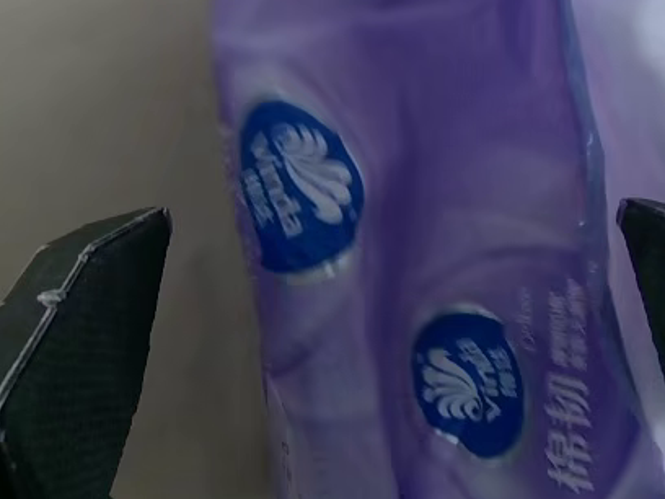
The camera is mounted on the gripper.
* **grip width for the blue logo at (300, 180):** 1.6 cm
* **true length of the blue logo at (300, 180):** 2.5 cm
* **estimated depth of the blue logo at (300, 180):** 9.2 cm
